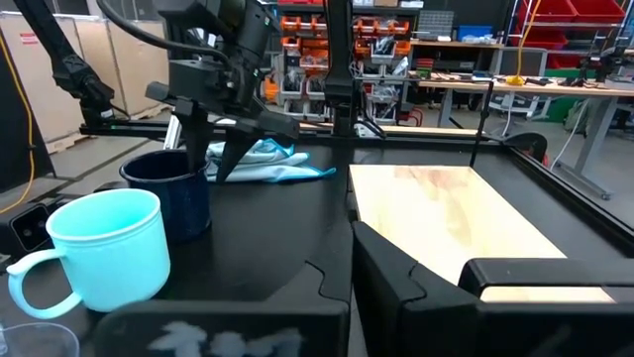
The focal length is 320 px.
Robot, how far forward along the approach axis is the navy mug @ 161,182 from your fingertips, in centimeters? 22.9 cm
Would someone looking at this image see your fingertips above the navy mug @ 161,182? no
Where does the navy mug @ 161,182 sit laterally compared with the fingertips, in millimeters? 181 mm left
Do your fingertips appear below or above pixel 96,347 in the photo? above
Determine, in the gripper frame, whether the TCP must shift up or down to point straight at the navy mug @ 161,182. down
